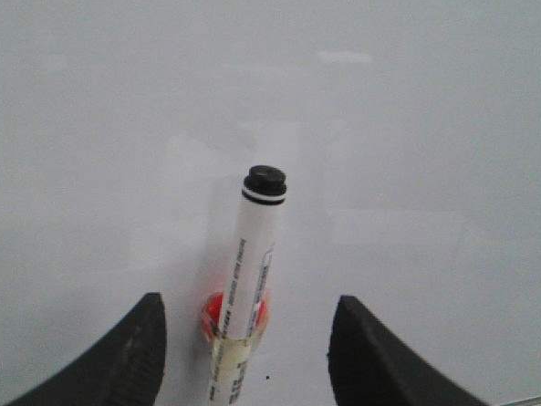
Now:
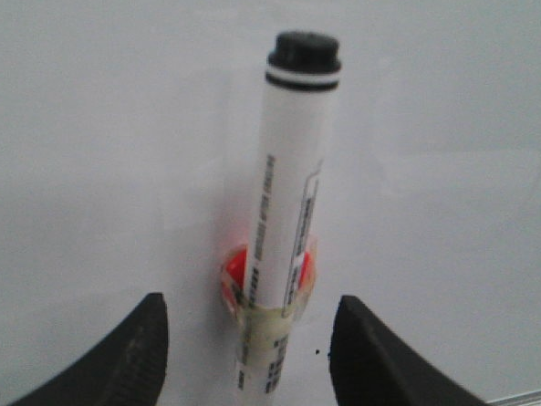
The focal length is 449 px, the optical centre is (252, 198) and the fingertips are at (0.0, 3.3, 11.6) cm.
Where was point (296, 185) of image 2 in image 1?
[257, 258]
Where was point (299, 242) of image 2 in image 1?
[258, 294]
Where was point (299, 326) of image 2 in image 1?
[255, 354]
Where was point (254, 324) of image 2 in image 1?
[225, 350]
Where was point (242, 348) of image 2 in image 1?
[214, 369]
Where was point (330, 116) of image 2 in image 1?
[280, 217]
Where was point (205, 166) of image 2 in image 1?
[196, 237]
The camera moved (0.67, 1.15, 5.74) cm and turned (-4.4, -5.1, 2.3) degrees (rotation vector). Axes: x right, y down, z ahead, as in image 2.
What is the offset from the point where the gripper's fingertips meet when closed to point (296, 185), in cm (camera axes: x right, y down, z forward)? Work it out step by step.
Same point in image 1: (257, 258)
Lens distortion: small
With the camera's turn undone = (257, 258) rotated by (4.4, 5.1, -2.3) degrees = (299, 222)
Parallax in y = 222 - 185 = 37 px
Pixels from centre = 222 - 198 = 24 px
Depth = (focal length · move down - pixels from centre · move ahead) / parallax = (449 · 1.15 - 24 · 5.74) / 37 = (516.35 - 137.76) / 37 = 378.59 / 37 = 10.2 cm
Right of the camera = (x - centre x) · depth / focal length = (296 - 252) · 10.2 / 449 = 1.0 cm
Down from the camera = (y - centre y) · depth / focal length = (185 - 198) · 10.2 / 449 = -0.3 cm
From the fingertips = (right, down, depth) - fingertips = (1.0, -0.3, 10.2) - (0.0, 3.3, 11.6) = (1.0, -3.6, -1.4) cm
Between the fingers? no
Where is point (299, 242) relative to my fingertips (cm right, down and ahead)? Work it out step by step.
Same point in image 1: (258, 294)
Lens distortion: small
With the camera's turn undone = (258, 294) rotated by (4.4, 5.1, -2.3) degrees = (301, 258)
Parallax in y = 258 - 242 = 16 px
Pixels from centre = 258 - 198 = 60 px
Depth = (focal length · move down - pixels from centre · move ahead) / parallax = (449 · 1.15 - 60 · 5.74) / 16 = (516.35 - 344.4) / 16 = 171.95 / 16 = 10.7 cm
Right of the camera = (x - centre x) · depth / focal length = (299 - 252) · 10.7 / 449 = 1.1 cm
Down from the camera = (y - centre y) · depth / focal length = (242 - 198) · 10.7 / 449 = 1.0 cm
From the fingertips = (right, down, depth) - fingertips = (1.1, 1.0, 10.7) - (0.0, 3.3, 11.6) = (1.1, -2.3, -0.9) cm
Between the fingers? no
